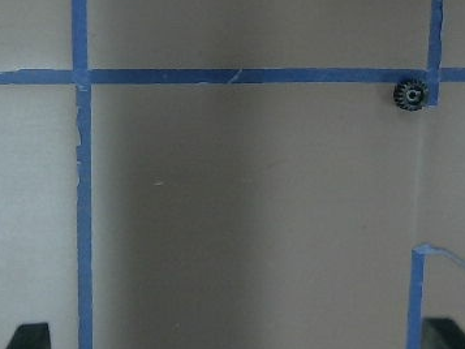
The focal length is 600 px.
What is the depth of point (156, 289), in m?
0.430
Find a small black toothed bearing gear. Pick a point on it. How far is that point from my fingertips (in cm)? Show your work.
Where the fingertips would meet: pixel (231, 332), depth ≈ 16.0 cm
Small black toothed bearing gear: pixel (410, 93), depth ≈ 41.7 cm
Forward = object depth - fingertip depth = 41.7 - 16.0 = 25.7 cm
Right of the fingertips ≈ 14.4 cm
Down from the fingertips ≈ -7.3 cm
Distance = sqrt(forward^2 + right^2 + down^2) = sqrt(25.7^2 + 14.4^2 + (-7.3)^2) = 30.4 cm
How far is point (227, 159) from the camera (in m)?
0.420
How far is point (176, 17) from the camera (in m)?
0.403
